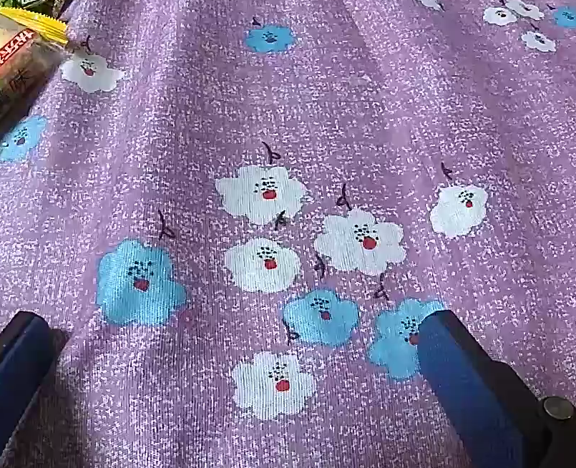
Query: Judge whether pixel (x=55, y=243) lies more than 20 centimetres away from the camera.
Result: no
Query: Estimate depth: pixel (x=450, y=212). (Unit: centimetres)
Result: ~13.7 centimetres
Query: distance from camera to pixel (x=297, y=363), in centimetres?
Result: ~11.3 centimetres
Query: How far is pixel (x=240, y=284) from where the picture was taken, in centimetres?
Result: ~12.2 centimetres
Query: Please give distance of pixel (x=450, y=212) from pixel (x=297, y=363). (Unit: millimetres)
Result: ~69 millimetres
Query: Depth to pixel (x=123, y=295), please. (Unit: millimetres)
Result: ~107 millimetres
